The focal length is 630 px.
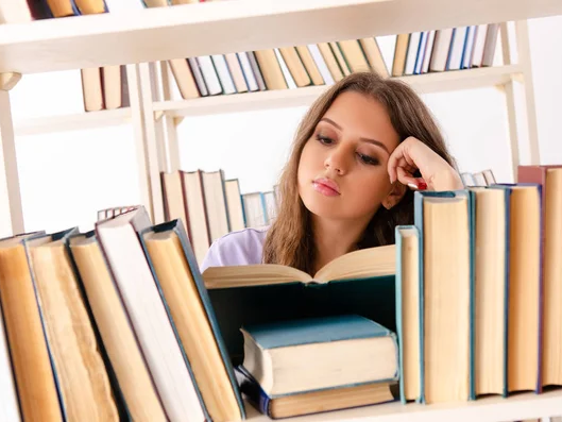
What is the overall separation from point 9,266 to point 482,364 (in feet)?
1.53

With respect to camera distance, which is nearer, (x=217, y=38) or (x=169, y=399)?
(x=169, y=399)

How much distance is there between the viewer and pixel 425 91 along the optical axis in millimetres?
2072

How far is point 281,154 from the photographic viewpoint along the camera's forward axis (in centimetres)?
275

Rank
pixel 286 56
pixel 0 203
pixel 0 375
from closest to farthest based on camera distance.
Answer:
pixel 0 375
pixel 0 203
pixel 286 56

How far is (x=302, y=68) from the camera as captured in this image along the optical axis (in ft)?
6.65

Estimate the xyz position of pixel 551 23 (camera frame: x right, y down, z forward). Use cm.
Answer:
(116, -80, 269)

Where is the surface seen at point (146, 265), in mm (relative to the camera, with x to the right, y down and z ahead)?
(-128, 51, 596)

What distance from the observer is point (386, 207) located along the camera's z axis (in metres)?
1.49

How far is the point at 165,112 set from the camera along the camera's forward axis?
206 cm

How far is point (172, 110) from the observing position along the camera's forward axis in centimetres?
203

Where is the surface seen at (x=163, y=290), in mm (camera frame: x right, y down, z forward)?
(-114, 77, 607)

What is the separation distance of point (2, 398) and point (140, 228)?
8.1 inches

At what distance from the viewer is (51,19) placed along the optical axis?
2.25 ft

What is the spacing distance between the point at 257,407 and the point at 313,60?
1536 mm

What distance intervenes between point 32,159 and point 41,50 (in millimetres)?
2220

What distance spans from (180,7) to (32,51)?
223mm

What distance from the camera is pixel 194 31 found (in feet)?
2.43

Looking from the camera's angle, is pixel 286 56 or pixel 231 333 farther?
pixel 286 56

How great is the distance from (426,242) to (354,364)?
135 mm

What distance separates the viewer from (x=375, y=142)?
4.33ft

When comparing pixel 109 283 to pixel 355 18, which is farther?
pixel 355 18

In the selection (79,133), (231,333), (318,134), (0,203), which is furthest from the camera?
(79,133)
